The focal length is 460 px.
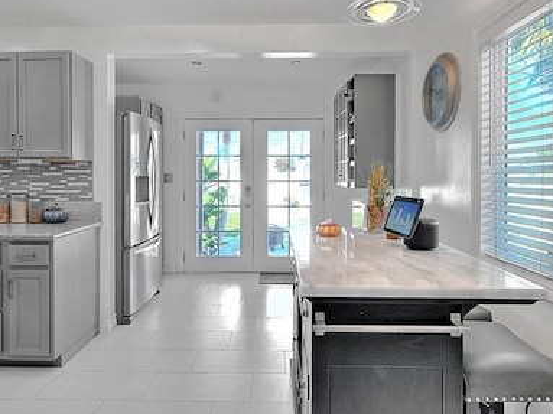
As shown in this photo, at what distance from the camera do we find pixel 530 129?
6.69 feet

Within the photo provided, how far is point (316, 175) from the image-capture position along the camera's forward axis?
5.97 meters

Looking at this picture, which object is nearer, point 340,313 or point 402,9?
point 340,313

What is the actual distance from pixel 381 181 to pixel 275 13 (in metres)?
1.58

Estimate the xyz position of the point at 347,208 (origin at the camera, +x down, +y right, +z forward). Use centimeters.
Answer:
(1, 87, 578)

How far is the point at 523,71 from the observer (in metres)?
2.10

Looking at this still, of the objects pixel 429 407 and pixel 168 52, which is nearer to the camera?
pixel 429 407

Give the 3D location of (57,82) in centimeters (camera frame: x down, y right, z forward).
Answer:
(-92, -163, 334)

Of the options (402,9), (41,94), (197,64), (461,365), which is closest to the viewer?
(461,365)

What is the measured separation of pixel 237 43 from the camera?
364 cm

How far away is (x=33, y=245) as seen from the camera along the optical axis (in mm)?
3032

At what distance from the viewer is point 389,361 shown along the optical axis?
63.4 inches

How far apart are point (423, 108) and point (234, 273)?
137 inches

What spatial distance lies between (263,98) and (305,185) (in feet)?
4.06

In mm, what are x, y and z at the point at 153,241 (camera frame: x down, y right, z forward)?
(344, -1253, 4732)

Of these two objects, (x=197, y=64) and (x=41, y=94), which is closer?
(x=41, y=94)

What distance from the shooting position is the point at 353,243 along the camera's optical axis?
2.52 metres

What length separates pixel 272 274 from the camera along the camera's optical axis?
5.96 metres

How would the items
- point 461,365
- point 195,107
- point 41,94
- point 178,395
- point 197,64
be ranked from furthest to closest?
point 195,107 → point 197,64 → point 41,94 → point 178,395 → point 461,365

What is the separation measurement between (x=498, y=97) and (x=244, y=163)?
3875 mm

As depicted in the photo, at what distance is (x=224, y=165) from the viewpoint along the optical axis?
19.4 ft

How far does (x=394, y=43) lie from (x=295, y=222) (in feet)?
9.53

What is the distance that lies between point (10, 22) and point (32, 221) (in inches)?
62.1
